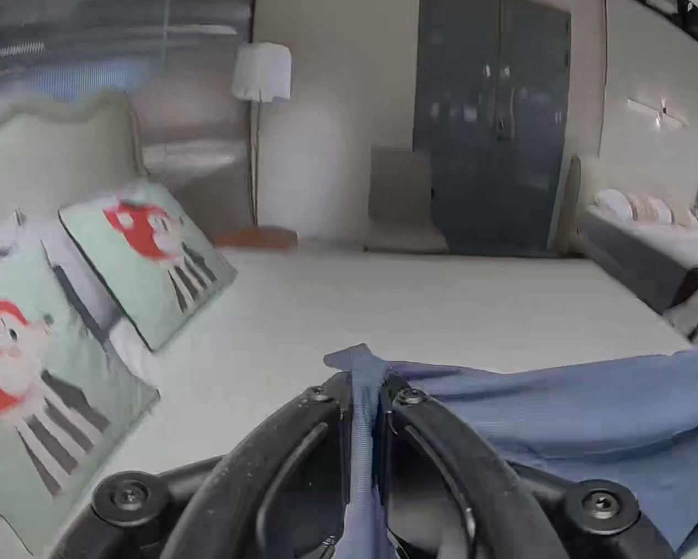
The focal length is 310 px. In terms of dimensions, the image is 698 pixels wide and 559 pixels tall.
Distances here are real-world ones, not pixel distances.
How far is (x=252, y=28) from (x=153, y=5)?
1337mm

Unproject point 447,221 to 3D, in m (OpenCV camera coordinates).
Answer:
(0.882, -0.509, 2.680)

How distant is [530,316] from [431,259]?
1.457ft

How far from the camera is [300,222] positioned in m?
2.69

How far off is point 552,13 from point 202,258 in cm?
329.6

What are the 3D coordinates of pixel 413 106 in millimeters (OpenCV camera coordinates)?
(516, -1394, 2243)

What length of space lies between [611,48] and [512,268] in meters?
2.93

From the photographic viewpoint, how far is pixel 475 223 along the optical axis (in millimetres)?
2679

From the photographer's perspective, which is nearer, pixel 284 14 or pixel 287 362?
pixel 287 362

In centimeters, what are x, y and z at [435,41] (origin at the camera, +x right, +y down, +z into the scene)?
(67.3, -190.6, 197.4)

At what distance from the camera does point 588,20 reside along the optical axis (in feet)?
5.36

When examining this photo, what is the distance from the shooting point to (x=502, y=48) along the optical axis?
1935 mm

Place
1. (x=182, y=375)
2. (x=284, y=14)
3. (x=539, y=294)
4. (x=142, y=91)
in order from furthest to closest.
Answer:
1. (x=284, y=14)
2. (x=142, y=91)
3. (x=539, y=294)
4. (x=182, y=375)

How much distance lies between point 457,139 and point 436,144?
0.19m

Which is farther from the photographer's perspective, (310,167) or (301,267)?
(310,167)

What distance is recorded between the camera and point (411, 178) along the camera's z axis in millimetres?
1784

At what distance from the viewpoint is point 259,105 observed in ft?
7.39

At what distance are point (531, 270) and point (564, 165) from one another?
6.921ft

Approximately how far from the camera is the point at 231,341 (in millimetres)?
709

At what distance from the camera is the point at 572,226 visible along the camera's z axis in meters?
2.41

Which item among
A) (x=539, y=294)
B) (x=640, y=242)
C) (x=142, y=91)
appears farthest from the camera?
(x=640, y=242)

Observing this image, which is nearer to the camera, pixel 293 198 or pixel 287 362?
pixel 287 362

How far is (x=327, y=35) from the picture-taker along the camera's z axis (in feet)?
6.56
